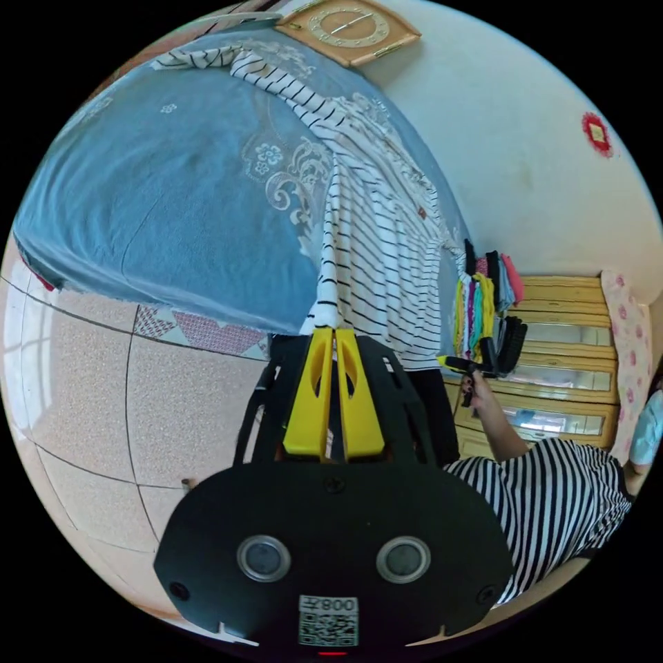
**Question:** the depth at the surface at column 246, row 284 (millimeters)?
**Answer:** 257 millimeters

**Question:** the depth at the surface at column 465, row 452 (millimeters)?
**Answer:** 1935 millimeters

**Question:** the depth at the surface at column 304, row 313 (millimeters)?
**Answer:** 326 millimeters

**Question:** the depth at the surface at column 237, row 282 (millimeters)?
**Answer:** 247 millimeters

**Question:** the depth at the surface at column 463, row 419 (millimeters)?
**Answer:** 2054 millimeters

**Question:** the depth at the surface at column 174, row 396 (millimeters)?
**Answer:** 778 millimeters

